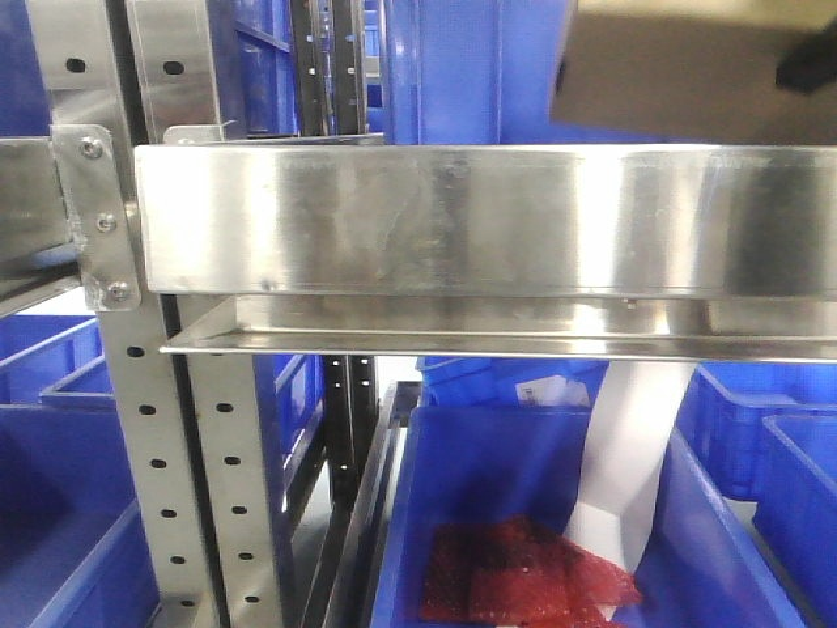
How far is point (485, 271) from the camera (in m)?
0.30
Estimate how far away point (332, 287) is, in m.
0.30
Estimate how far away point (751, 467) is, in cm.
96.6
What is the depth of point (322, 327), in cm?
34.3
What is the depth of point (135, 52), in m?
0.40
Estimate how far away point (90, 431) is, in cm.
94.3
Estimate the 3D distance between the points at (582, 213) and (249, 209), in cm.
15.2
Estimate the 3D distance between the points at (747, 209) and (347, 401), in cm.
106.0
